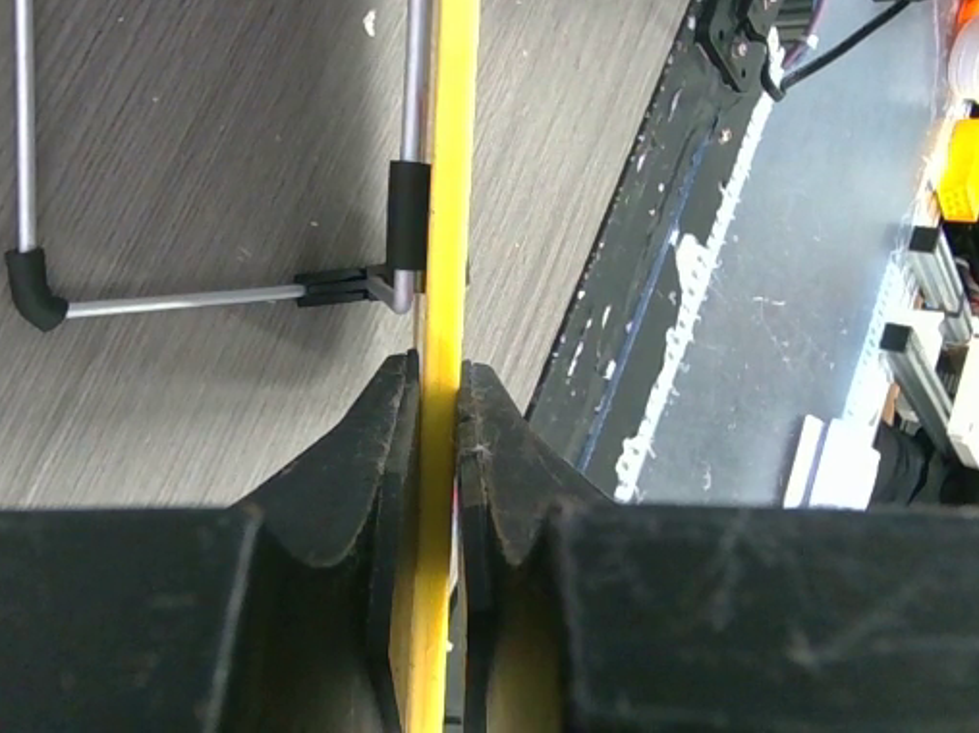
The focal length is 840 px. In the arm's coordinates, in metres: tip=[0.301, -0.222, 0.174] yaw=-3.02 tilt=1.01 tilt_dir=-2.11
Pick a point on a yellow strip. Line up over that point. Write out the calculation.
Yellow strip: at (437, 487)
Spot straight below the gripper: (81, 280)
Error right in the picture ≈ -0.018 m (as if seen from straight overhead; perspective puts the point's pixel right of the landing spot)
Error up in the picture ≈ -0.010 m
Picture right, in the arm's axes = (cos(yaw), sin(yaw)) = (cos(-3.02), sin(-3.02)) = (-0.993, -0.121)
Picture up, in the arm's axes = (-sin(yaw), cos(yaw)) = (0.121, -0.993)
Move = error right · picture right + error up · picture up = -0.018 · (-0.993, -0.121) + (-0.010) · (0.121, -0.993) = (0.017, 0.012) m
Target = tip + move = (0.301, -0.222) + (0.017, 0.012) = (0.318, -0.210) m
Distance to move = √(0.017² + 0.012²) = 0.021 m
Lined up before the move (within 0.02 m)? 0.021 ≥ 0.02, so no
